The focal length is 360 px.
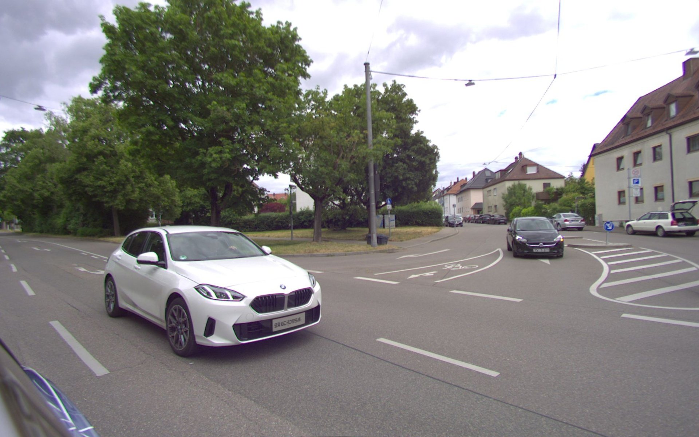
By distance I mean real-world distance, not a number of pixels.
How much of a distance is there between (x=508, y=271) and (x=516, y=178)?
170ft

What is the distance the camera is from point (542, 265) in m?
11.6

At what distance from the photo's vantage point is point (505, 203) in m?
55.2

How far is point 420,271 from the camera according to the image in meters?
10.9

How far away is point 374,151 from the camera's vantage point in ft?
54.0

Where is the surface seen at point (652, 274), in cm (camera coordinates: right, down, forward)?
(788, 142, 928)

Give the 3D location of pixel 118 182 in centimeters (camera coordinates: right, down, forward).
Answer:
(-2015, -304, 3248)

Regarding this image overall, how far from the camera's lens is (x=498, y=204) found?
2375 inches

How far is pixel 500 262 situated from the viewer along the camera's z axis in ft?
42.1

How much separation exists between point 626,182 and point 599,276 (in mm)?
25987

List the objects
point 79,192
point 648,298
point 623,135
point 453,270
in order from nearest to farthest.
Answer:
point 648,298, point 453,270, point 623,135, point 79,192

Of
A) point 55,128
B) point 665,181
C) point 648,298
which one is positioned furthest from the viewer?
point 55,128

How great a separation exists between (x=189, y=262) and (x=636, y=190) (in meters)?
28.9

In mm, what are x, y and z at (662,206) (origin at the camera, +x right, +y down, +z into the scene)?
(22187, -731, 25339)

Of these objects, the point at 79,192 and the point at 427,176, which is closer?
the point at 427,176

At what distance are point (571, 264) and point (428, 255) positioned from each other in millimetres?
5651

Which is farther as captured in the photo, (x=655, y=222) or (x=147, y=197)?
(x=147, y=197)

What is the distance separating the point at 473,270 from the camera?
36.0 ft

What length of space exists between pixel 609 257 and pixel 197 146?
19.3 m

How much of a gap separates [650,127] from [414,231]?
62.2ft

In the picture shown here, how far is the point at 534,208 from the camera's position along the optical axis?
47.7 m

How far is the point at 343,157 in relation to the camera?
71.2 feet

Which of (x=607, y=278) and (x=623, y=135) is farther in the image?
(x=623, y=135)
